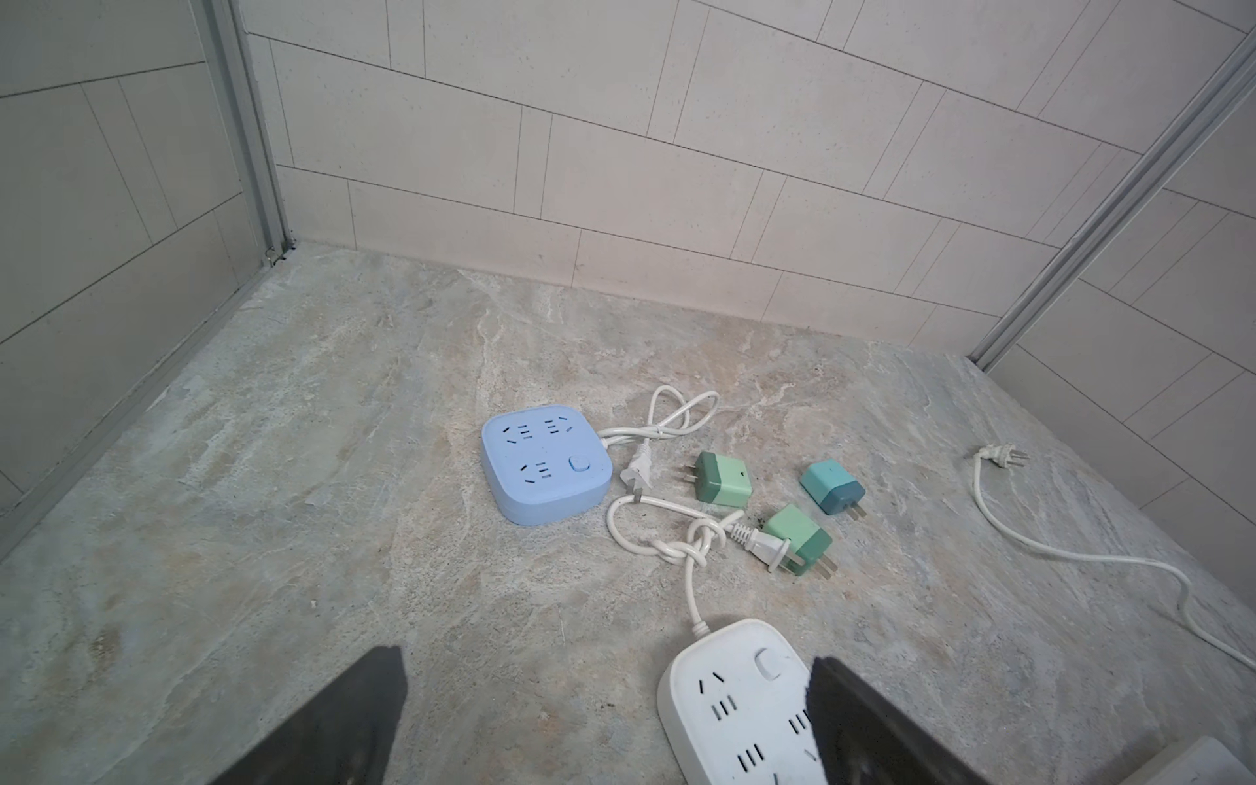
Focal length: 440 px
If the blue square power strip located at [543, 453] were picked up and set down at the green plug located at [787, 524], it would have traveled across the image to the right.
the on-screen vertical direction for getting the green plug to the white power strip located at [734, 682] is down
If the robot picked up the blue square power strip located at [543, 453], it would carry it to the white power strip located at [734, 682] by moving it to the right in the frame.
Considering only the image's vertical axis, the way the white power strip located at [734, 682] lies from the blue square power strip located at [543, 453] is down.
